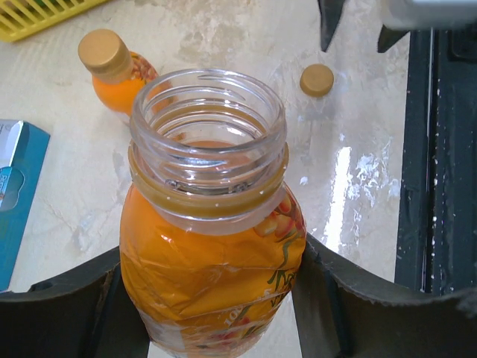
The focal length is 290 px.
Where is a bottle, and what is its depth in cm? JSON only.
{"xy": [214, 233], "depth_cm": 7.3}
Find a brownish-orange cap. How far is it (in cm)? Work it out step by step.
Pixel: (103, 52)
Edge pixels: (89, 70), (124, 43)
Size in the image = √((124 − 89)² + (70 − 43)²) = 44 px
True size ≈ 3.8 cm
Depth = focal length × true size ÷ size in the image = 290 × 3.8 ÷ 44 = 25.0 cm
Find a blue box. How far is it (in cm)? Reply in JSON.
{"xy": [24, 142], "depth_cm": 32.6}
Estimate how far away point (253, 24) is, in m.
0.39
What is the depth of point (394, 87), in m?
0.35
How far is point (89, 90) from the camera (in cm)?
37.6
